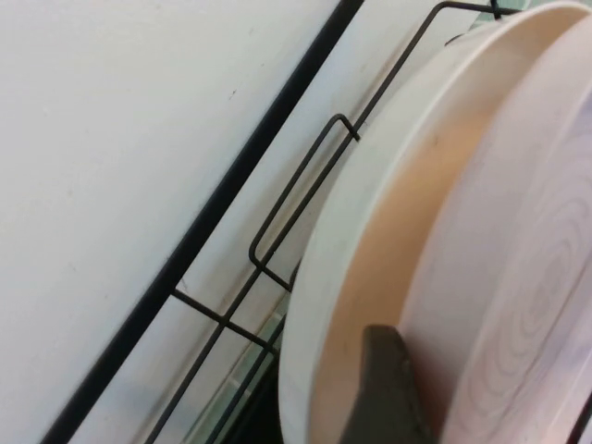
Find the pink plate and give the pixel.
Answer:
[536,277]

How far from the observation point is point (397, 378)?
0.09 m

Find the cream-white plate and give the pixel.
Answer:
(371, 203)

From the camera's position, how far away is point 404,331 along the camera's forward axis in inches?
4.37

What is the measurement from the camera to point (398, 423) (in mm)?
78
